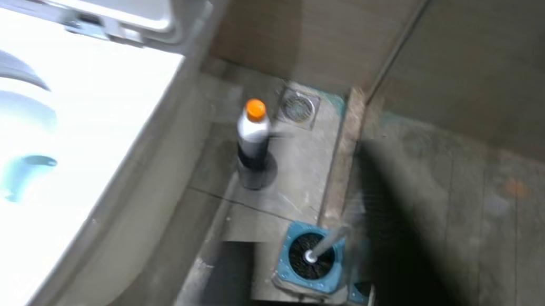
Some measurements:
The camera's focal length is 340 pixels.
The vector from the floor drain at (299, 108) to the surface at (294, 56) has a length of 12.4 cm.
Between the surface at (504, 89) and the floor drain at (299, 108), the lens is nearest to the surface at (504, 89).
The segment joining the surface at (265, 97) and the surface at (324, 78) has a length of 15.1 cm.
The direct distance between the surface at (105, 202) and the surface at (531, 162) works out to 91.4 cm.
